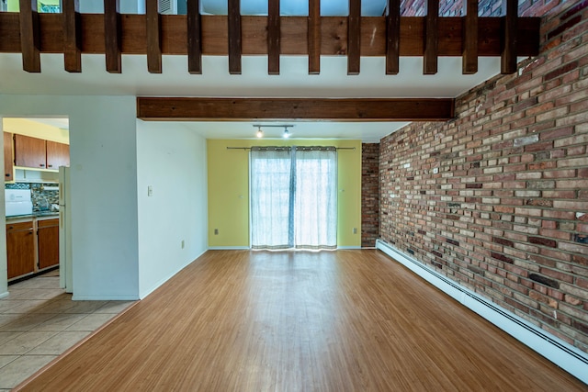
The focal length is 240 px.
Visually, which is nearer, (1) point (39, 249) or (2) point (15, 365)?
(2) point (15, 365)

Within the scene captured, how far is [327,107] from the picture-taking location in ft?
9.09

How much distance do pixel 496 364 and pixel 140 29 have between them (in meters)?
3.66

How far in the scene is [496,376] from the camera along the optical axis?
5.31 feet

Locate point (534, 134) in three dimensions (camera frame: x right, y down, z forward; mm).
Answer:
(1886, -483, 1871)

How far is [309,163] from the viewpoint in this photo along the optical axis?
4.90 meters

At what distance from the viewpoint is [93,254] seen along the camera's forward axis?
2.71 m

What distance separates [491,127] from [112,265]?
13.9 ft

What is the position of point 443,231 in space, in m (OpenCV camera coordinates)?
(1.88, 0.45, 2.99)

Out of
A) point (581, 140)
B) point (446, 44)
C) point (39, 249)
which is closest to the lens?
point (581, 140)

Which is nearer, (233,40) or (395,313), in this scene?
(233,40)

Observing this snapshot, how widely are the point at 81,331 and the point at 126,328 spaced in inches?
14.6

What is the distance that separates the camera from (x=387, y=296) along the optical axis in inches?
113

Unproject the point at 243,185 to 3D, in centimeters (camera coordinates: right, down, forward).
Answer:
(-105, -21, 502)

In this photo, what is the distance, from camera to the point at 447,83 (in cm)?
238

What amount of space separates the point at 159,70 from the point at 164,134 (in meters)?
1.61

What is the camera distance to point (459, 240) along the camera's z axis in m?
2.71

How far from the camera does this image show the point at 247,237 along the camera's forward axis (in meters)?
5.05

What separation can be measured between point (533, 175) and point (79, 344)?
12.9ft

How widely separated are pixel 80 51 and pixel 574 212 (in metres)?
3.75

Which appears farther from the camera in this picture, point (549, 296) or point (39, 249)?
point (39, 249)

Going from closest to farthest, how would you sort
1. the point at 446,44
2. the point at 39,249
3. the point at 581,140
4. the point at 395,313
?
the point at 581,140 < the point at 446,44 < the point at 395,313 < the point at 39,249

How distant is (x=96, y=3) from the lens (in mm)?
2420
